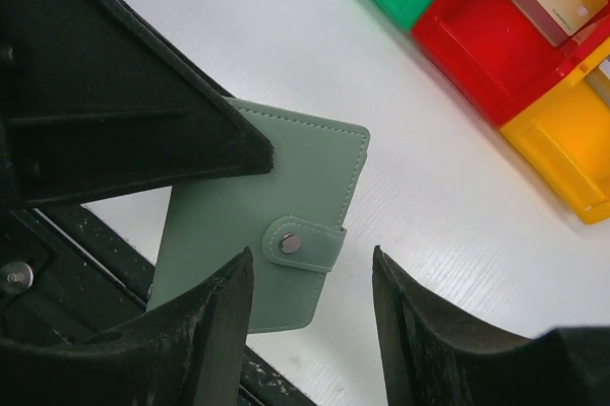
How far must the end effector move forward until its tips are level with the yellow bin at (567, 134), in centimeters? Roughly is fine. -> That'd be 22 cm.
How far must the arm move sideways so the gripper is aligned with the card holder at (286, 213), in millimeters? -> For the card holder at (286, 213): 11 mm left.
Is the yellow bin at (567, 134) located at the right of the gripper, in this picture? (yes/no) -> yes
